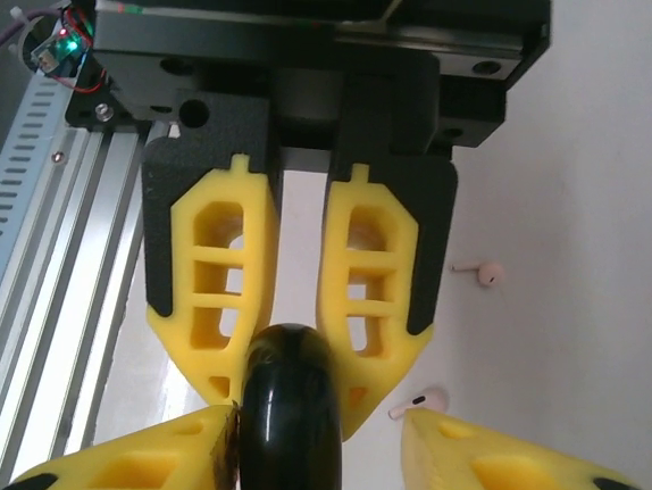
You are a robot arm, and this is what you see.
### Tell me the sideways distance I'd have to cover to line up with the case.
Left by 0.006 m.

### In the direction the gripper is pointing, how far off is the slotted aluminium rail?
0.239 m.

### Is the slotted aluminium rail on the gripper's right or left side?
Left.

